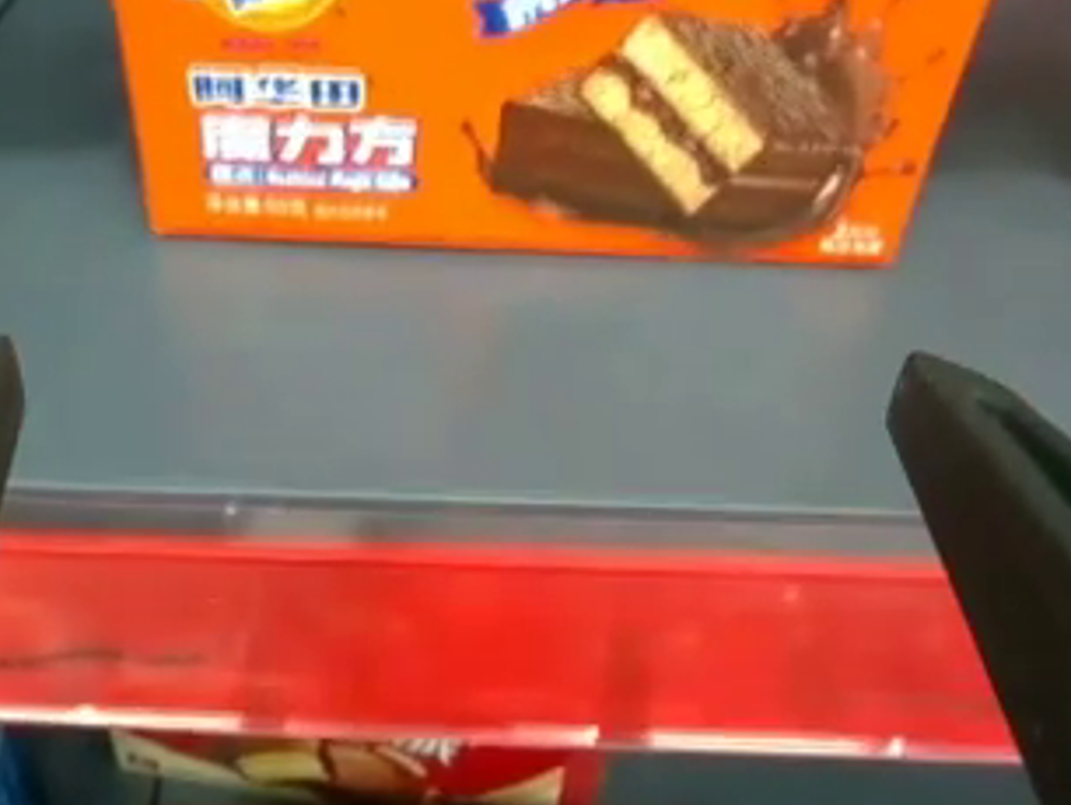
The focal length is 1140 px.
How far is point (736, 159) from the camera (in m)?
0.261
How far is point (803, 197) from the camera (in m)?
0.266
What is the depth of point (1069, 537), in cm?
9.4
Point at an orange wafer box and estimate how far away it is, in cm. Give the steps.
Pixel: (533, 15)
Endpoints: (120, 26), (978, 26)
Apparent size = 978 - 120 = 858 px
True size ~ 18.4 cm
Depth = focal length * true size / apparent size = 1140 * 18.4 / 858 = 24.4 cm
